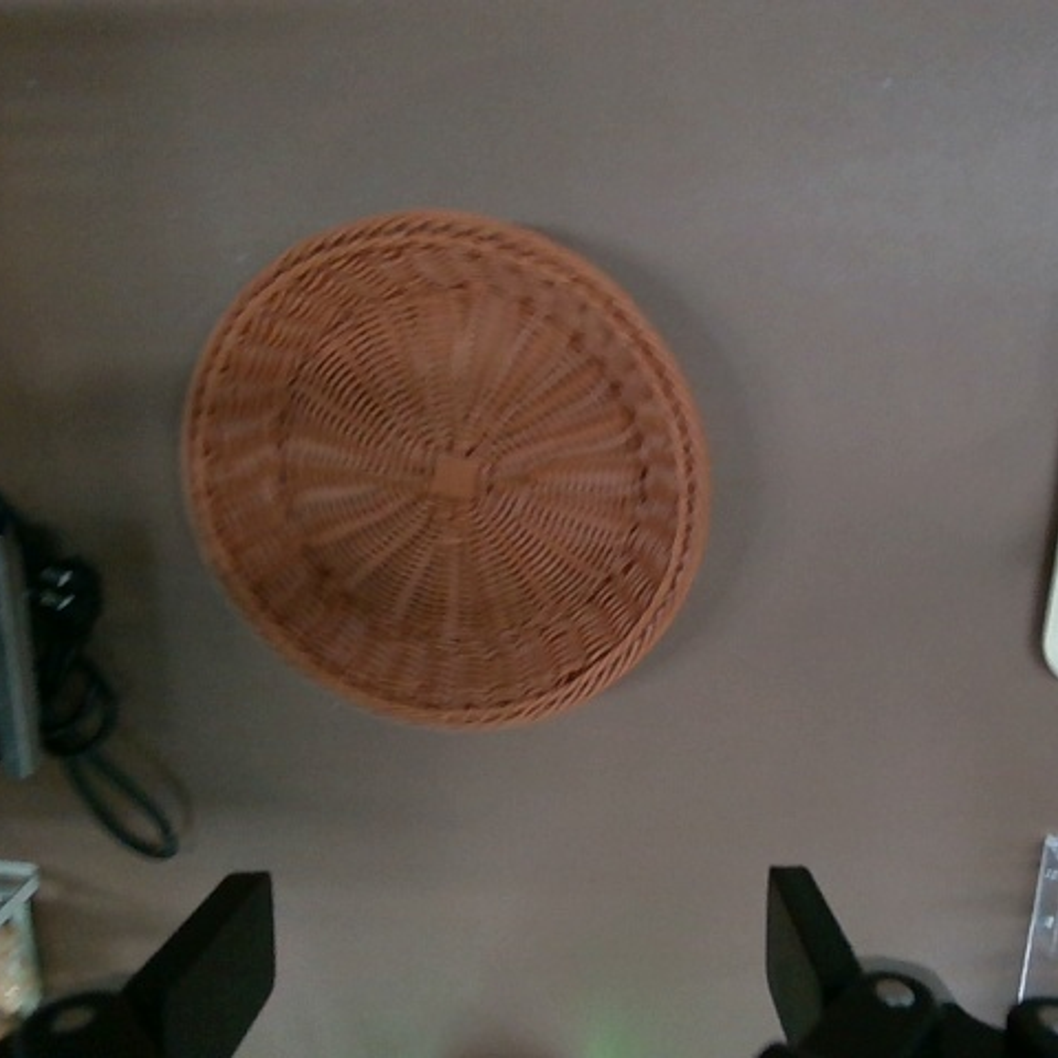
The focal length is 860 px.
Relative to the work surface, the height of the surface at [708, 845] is 0.0 centimetres.
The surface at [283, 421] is 1.6 centimetres above the work surface.
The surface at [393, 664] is 3.3 centimetres above the work surface.
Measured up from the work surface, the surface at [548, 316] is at 1.6 centimetres.
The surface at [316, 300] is 3.2 centimetres above the work surface.
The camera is 50.8 centimetres above the work surface.
